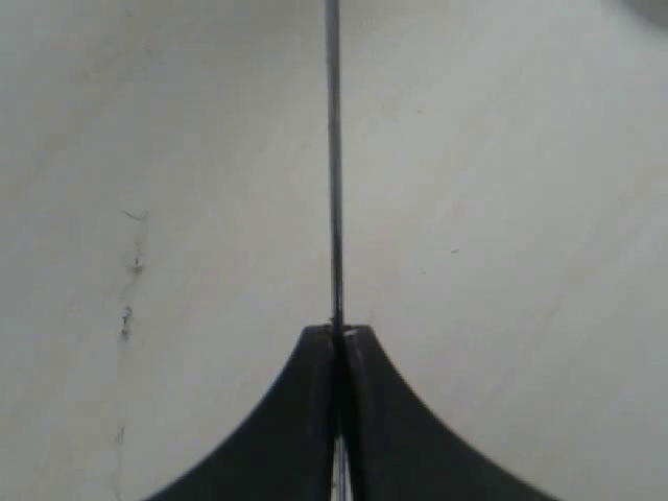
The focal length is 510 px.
Question: what's the real distance the surface at (630,433) to the surface at (623,34)
(in inches)
Answer: Approximately 7.4 inches.

Question: What is the direct line distance between the surface at (475,70) and the surface at (113,351)? (in inches)
Answer: Approximately 8.0 inches.

Question: the depth at the surface at (630,433)? (in inches)
Answer: Approximately 9.8 inches.

Question: depth from camera for the surface at (623,34)
(in inches)
Answer: Approximately 9.3 inches.

Question: Estimate how far from the lens the surface at (603,479) is. (in inches)
Answer: Approximately 9.8 inches.

Question: What is the distance between the surface at (543,19) and the surface at (603,479), measured point to point? (in inches)
Answer: Approximately 8.6 inches.

Question: distance camera the surface at (543,19)
(in inches)
Answer: Approximately 9.1 inches.

